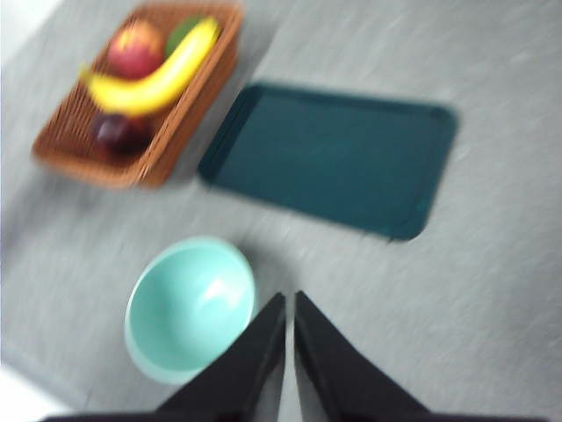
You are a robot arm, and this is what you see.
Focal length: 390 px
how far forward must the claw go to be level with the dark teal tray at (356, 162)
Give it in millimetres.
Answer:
about 305 millimetres
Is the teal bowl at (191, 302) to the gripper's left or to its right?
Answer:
left
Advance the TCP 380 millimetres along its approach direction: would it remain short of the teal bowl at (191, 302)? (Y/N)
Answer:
N
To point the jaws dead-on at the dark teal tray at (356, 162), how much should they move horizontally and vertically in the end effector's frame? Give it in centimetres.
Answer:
right 7.2 centimetres, down 3.3 centimetres
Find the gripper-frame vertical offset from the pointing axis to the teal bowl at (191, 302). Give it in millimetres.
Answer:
down 161 millimetres
